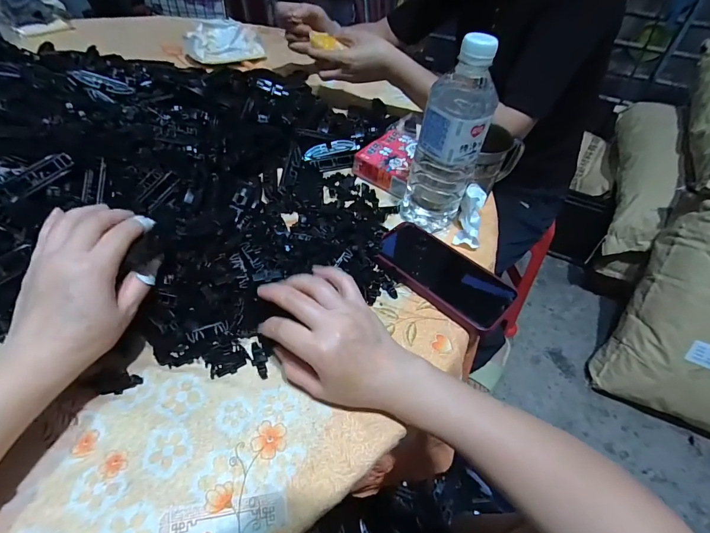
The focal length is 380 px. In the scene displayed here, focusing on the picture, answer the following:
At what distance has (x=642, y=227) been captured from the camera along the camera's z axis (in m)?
1.222

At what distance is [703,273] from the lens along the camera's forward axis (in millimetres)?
1095

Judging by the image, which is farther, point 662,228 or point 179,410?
point 662,228

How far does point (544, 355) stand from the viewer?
51.33 inches

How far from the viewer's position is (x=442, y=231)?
481 millimetres

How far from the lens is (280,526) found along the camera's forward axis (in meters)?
0.258

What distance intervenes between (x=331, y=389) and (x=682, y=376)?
1.207 metres

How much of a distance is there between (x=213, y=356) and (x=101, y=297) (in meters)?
0.106

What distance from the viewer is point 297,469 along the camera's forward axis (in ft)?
0.920

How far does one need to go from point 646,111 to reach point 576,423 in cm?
116.2

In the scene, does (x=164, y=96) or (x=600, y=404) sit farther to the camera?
(x=600, y=404)

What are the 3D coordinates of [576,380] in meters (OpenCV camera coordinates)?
(0.744, 0.383, 1.263)

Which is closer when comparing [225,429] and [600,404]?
[225,429]

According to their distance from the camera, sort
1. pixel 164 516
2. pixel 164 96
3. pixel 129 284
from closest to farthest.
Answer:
pixel 164 516 < pixel 129 284 < pixel 164 96

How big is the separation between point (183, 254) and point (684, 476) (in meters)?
1.435

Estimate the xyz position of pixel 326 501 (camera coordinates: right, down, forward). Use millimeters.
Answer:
(-21, 170, 272)

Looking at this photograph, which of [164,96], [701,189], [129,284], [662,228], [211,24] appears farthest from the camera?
[662,228]

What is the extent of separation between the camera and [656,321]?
1095 millimetres

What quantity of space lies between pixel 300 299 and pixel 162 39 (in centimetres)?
83.4

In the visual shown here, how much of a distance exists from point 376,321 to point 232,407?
5.38 inches

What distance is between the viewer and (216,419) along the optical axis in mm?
300

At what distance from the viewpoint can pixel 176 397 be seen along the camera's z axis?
1.014 ft

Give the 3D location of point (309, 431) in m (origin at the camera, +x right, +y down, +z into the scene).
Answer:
(-0.037, 0.132, 0.301)
